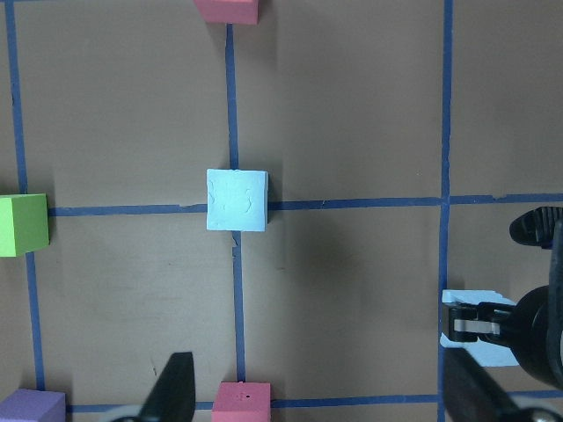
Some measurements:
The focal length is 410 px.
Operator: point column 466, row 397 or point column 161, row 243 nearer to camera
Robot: point column 466, row 397
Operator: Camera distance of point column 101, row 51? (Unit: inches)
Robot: 17.7
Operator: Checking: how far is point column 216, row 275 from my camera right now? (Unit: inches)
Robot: 18.7
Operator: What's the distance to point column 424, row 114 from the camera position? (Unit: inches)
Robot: 18.0
